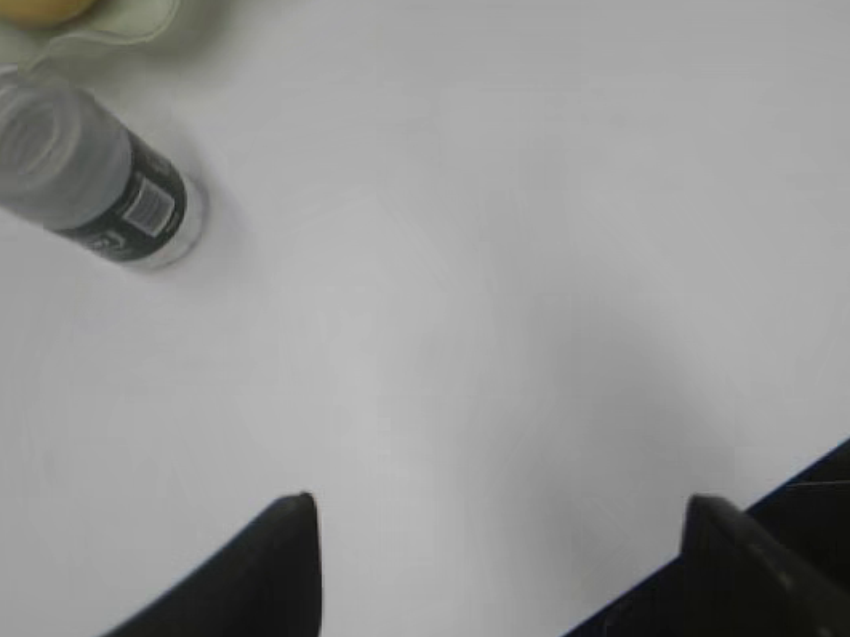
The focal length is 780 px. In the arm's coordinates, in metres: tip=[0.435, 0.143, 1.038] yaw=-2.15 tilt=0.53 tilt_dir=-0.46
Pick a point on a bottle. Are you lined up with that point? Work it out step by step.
Bottle: pixel (53, 157)
Where the gripper would land: (523, 501)
Error right in the image: about -0.179 m
Error up in the image: about 0.133 m
Image right, in the arm's axes = (cos(yaw), sin(yaw)) = (cos(-2.15), sin(-2.15)) = (-0.547, -0.837)
Image up, in the arm's axes = (-sin(yaw), cos(yaw)) = (0.837, -0.547)
Move = error right * image right + error up * image up = -0.179 * (-0.547, -0.837) + 0.133 * (0.837, -0.547) = (0.209, 0.077) m
Target = tip + move = (0.435, 0.143) + (0.209, 0.077) = (0.644, 0.220) m
Distance to move = sqrt(0.209^2 + 0.077^2) = 0.223 m
Lined up (within 0.02 m)? 0.223 >= 0.02, so no
